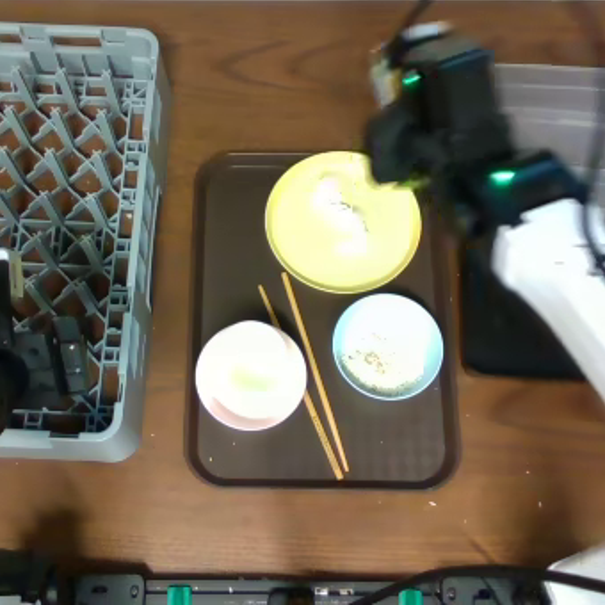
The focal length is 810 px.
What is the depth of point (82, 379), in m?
0.662
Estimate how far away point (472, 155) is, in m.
0.593
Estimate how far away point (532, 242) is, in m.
0.522
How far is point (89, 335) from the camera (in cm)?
71.8
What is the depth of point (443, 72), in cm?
57.7
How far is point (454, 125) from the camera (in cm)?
58.9
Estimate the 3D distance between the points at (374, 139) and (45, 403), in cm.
35.7
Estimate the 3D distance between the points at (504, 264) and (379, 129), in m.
0.199
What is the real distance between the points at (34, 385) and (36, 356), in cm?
2.6
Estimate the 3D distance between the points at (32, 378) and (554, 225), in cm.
40.2
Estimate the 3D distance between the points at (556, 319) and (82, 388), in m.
0.366
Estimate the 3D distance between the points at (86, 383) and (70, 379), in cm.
1.4
